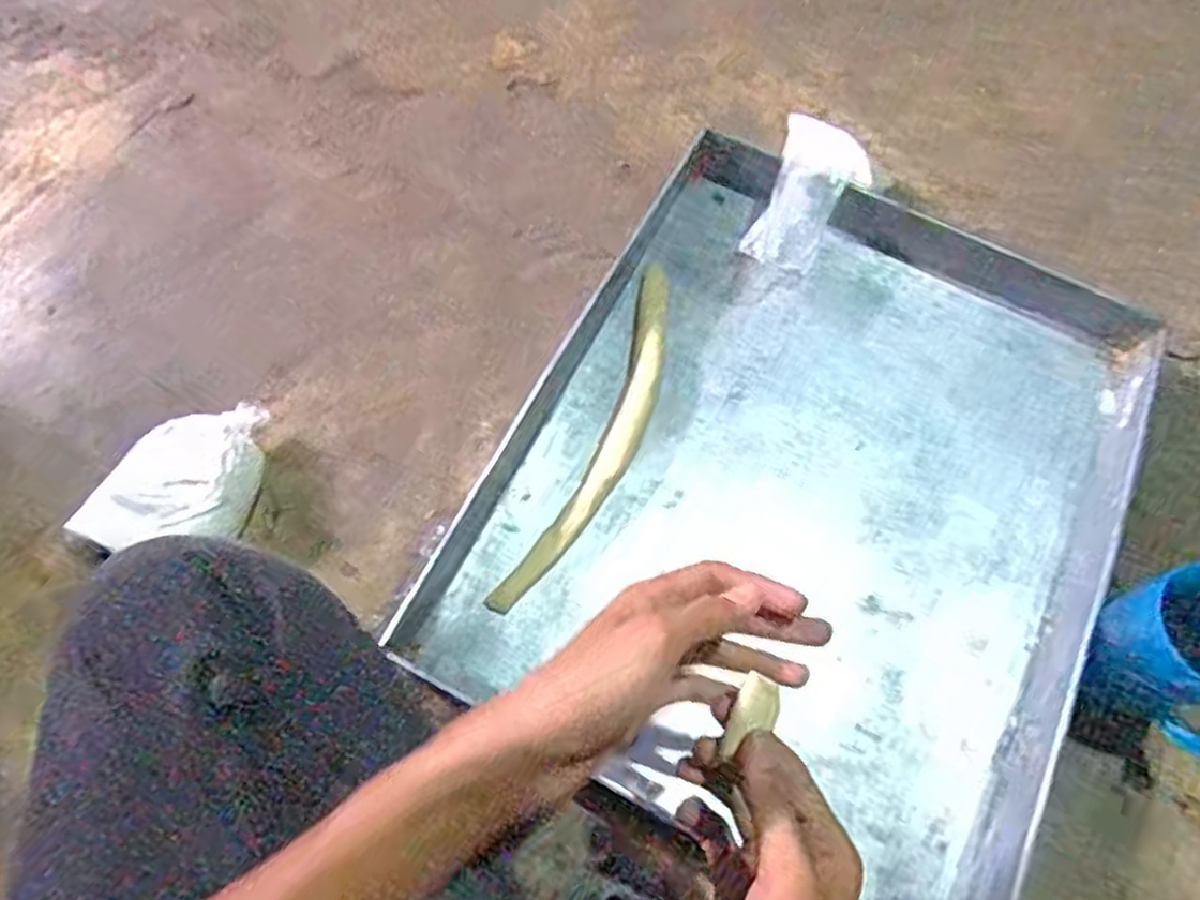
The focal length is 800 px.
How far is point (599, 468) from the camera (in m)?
0.610
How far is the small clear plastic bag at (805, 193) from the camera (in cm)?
68.2
